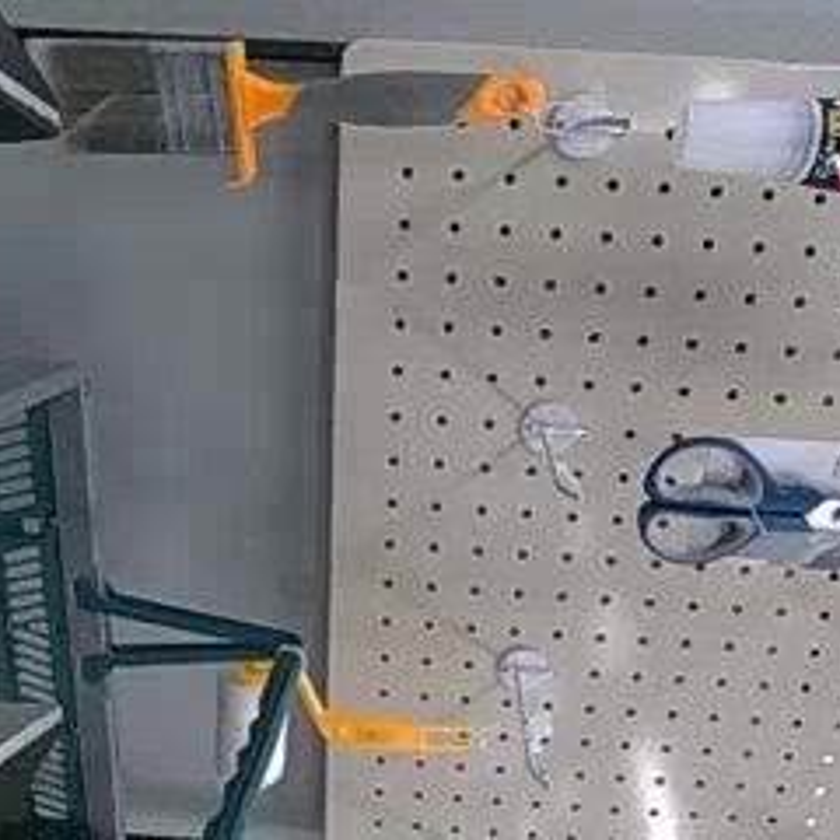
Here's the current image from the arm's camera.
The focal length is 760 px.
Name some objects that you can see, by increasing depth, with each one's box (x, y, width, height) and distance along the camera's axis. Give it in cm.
- orange scraper brush: [224, 42, 326, 147], 34.6 cm
- white pegboard hook: [542, 94, 95, 67], 41.7 cm
- yellow-handled paint roller: [217, 662, 266, 126], 44.1 cm
- white pegboard hook: [518, 402, 70, 98], 46.7 cm
- white pegboard hook: [497, 648, 56, 140], 52.0 cm

